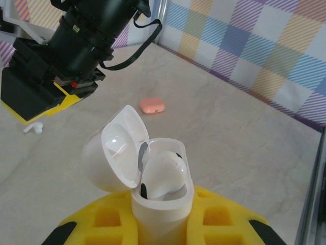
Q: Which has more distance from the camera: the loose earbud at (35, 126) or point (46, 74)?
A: loose earbud at (35, 126)
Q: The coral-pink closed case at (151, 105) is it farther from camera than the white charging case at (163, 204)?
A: yes
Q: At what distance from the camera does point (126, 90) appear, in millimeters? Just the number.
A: 543
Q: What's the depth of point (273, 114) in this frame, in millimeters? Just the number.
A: 616
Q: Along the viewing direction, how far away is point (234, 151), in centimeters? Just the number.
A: 44.6
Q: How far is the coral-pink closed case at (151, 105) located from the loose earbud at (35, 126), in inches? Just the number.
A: 9.6
